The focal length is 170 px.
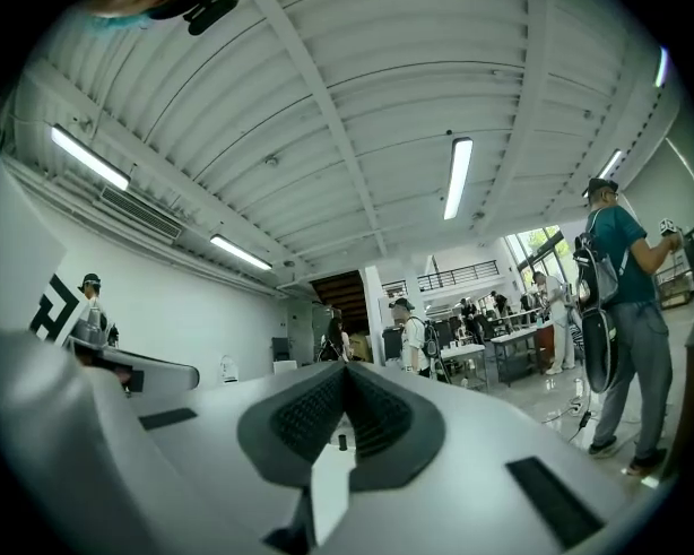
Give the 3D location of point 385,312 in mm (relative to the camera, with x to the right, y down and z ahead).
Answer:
(1025, 923, 4372)

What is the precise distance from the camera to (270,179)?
5.510 feet

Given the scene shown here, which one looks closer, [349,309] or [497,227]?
[497,227]

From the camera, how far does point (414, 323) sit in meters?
1.839

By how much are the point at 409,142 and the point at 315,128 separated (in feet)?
3.055

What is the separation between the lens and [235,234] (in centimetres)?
241.3

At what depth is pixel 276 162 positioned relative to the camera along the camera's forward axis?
1.486 m

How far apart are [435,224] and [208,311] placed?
4574mm

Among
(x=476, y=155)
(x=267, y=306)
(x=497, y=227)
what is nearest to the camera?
(x=476, y=155)

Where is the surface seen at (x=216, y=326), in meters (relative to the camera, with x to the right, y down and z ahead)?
(-2.587, 0.958, 2.842)

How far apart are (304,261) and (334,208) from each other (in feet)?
5.307

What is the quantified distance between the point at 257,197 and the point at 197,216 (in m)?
1.005

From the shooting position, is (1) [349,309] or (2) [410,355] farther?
(1) [349,309]

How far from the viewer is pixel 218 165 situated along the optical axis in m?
1.356

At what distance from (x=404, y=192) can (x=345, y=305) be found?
324.8 cm

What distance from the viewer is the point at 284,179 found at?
171.5 cm

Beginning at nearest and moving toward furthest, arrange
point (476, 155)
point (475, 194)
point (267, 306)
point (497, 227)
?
point (476, 155) → point (475, 194) → point (497, 227) → point (267, 306)

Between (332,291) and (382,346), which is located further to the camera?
(332,291)

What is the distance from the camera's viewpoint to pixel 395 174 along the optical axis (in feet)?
5.919

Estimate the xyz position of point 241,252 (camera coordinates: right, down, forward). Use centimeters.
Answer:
(-155.3, -36.7, 227.1)

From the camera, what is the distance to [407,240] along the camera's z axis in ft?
10.662

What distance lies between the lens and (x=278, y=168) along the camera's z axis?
5.181 feet

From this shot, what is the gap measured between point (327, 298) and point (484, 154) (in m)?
4.316
